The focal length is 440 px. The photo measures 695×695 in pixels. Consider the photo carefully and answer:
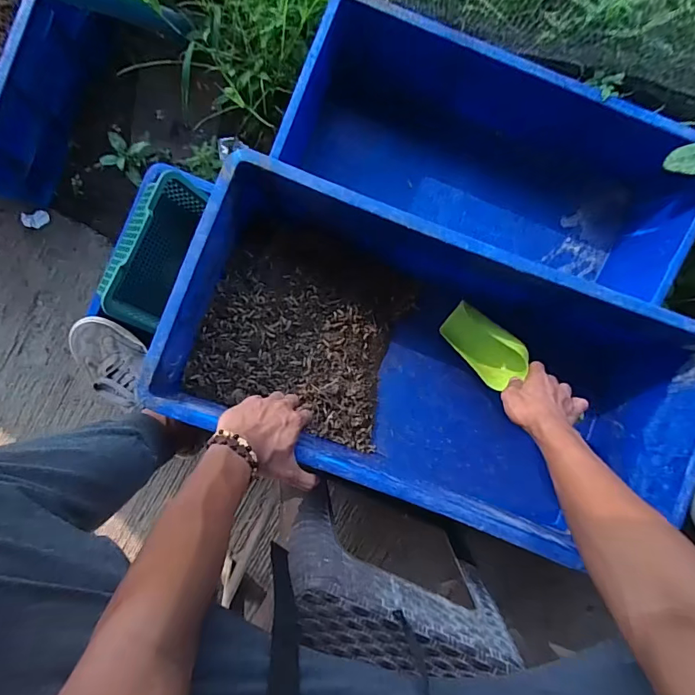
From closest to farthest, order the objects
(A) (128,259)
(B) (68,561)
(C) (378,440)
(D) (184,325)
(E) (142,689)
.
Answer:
(E) (142,689)
(B) (68,561)
(D) (184,325)
(A) (128,259)
(C) (378,440)

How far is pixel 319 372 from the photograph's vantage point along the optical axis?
0.667 metres

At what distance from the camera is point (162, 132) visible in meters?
0.912

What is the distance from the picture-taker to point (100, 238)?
889 mm

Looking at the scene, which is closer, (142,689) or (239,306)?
(142,689)

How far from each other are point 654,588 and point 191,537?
34.0 centimetres

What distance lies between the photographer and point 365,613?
1.477 ft

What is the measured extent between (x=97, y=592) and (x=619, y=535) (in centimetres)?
41.0

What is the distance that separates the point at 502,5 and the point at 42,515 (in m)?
1.004

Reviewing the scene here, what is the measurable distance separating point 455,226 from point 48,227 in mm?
828

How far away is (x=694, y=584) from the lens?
0.334 metres

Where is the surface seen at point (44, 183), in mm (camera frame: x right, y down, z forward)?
(-591, -316, 810)

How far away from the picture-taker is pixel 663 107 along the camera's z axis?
78.7 centimetres

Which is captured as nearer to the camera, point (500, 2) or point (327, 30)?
point (327, 30)

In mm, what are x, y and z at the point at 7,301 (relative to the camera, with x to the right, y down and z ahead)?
(-705, -92, 843)

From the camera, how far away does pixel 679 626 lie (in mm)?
311

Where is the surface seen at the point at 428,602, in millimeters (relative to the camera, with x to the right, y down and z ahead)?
(87, 291, 504)

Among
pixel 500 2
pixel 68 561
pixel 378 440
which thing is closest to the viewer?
pixel 68 561

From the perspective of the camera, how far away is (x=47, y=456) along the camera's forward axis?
1.200 feet

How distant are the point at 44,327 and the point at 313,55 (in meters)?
0.722

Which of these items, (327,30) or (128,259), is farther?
(327,30)

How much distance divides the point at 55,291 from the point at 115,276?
364 millimetres

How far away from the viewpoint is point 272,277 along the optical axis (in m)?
0.642
